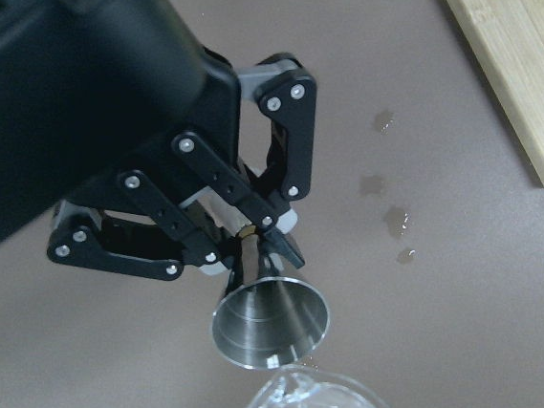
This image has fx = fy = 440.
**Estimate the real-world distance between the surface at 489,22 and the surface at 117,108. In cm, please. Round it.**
Looks like 35 centimetres.

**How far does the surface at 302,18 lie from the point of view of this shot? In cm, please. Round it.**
About 36 centimetres.

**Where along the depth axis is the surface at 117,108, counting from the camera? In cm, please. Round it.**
It's 7 centimetres away.

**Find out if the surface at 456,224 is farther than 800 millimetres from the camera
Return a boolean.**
false

